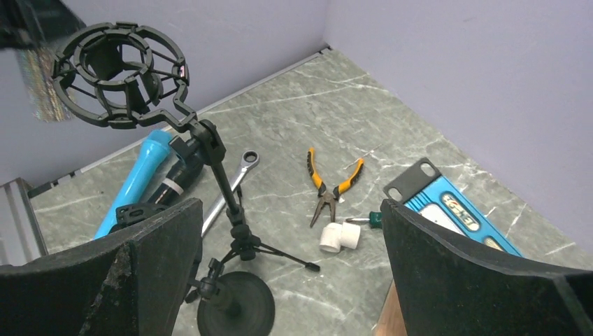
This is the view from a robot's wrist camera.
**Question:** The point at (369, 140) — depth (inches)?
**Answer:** approx. 24in

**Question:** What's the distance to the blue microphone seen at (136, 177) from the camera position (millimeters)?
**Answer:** approx. 509mm

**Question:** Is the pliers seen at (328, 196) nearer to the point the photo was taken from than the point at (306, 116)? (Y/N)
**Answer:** Y

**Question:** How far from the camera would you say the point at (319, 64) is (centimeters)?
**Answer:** approx. 73cm

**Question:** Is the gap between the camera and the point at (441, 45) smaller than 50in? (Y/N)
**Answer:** Y

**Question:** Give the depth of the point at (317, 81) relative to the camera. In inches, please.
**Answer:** approx. 27in

